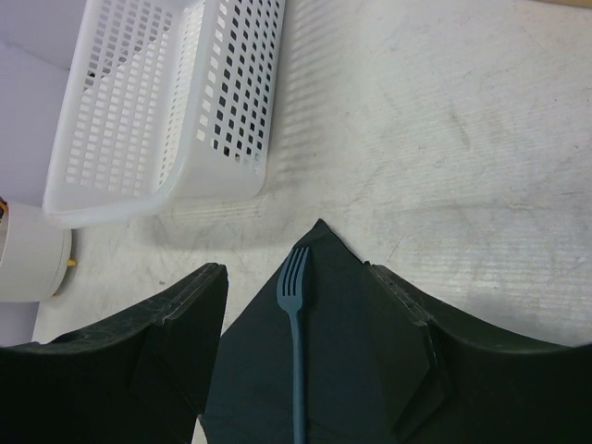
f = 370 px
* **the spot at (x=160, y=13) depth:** 45.7 centimetres
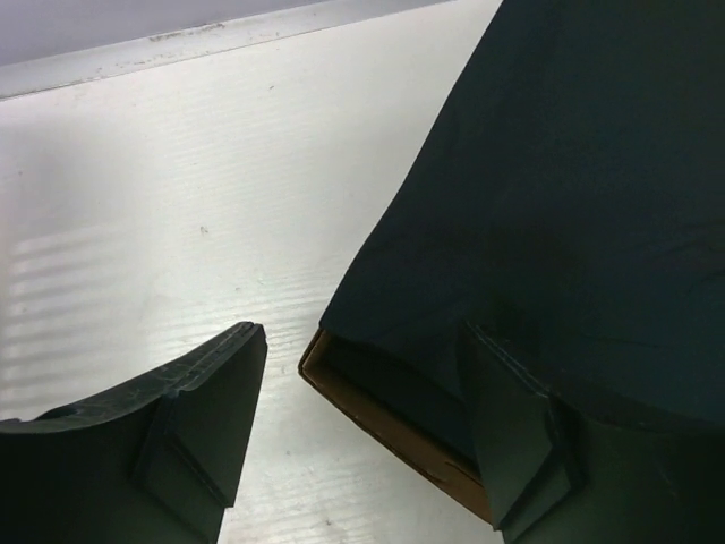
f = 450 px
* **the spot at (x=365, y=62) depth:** 22.7 centimetres
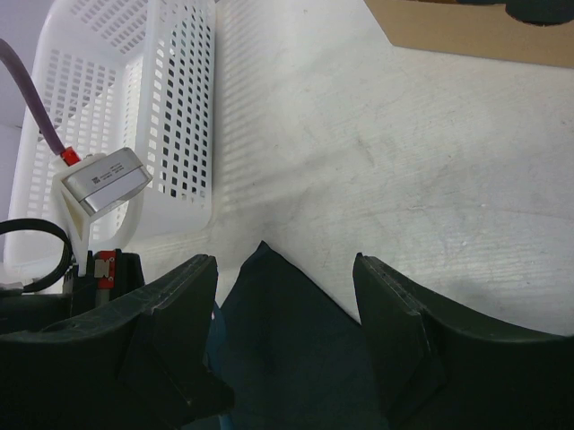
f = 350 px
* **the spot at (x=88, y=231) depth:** 18.1 centimetres
